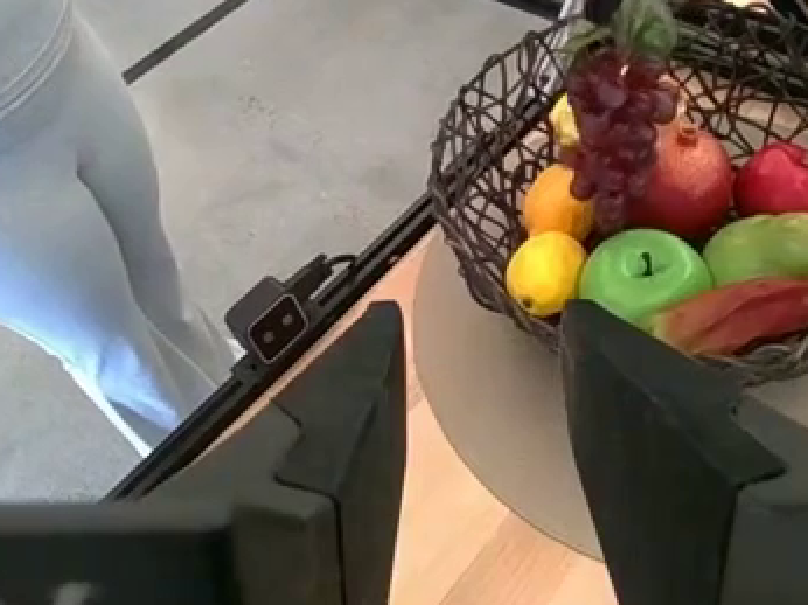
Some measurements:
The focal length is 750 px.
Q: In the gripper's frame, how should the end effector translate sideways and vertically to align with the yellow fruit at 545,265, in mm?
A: 70 millimetres to the right, then 147 millimetres down
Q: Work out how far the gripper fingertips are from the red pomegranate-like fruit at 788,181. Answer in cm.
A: 44.4 centimetres
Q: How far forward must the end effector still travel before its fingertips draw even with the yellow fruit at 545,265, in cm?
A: 34.8 centimetres
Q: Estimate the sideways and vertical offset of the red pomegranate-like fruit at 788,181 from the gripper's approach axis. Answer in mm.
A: 229 millimetres to the right, then 96 millimetres down
